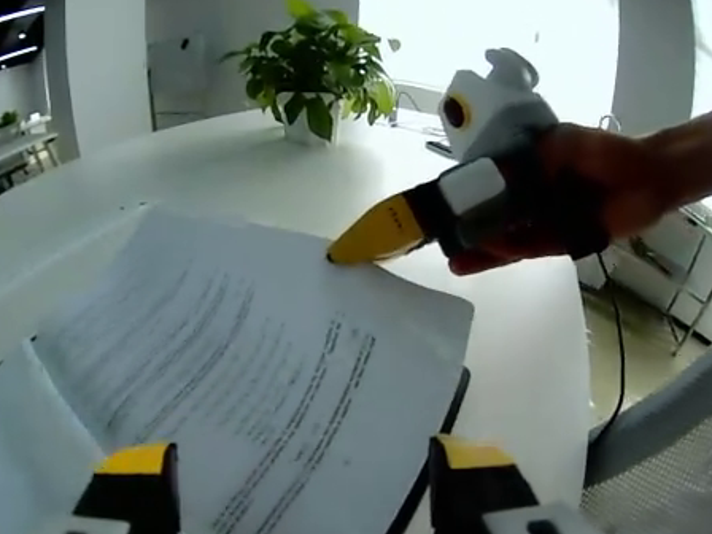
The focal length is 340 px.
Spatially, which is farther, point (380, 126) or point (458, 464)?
point (380, 126)

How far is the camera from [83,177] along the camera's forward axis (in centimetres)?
53.3

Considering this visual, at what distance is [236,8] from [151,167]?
2.539 meters

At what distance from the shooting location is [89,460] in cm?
12.0

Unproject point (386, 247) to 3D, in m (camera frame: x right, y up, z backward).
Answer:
(0.016, 0.010, -0.167)

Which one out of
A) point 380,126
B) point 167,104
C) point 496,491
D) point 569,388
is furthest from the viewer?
point 167,104

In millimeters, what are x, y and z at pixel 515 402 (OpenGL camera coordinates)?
(121, -95, -211)

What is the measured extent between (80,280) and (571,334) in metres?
0.505

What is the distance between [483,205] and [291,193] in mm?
363

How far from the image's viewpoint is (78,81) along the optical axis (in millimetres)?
1537

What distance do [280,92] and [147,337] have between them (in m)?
0.619

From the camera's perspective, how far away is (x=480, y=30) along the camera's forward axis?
5.527 ft

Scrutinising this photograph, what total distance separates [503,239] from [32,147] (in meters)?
2.489

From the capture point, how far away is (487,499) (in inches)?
2.63

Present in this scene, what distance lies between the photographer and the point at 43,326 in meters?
0.200

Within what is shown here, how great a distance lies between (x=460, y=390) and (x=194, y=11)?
135.77 inches

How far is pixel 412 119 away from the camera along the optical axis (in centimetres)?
131.5

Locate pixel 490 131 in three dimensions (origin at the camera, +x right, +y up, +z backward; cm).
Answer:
(8.6, 8.5, -18.7)

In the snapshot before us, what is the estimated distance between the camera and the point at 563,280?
36.4 centimetres

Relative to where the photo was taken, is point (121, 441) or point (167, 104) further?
point (167, 104)

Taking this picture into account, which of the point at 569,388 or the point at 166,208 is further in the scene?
the point at 166,208

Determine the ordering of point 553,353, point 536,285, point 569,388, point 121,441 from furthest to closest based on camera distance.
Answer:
point 536,285 > point 553,353 > point 569,388 > point 121,441

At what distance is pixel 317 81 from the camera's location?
2.054 feet
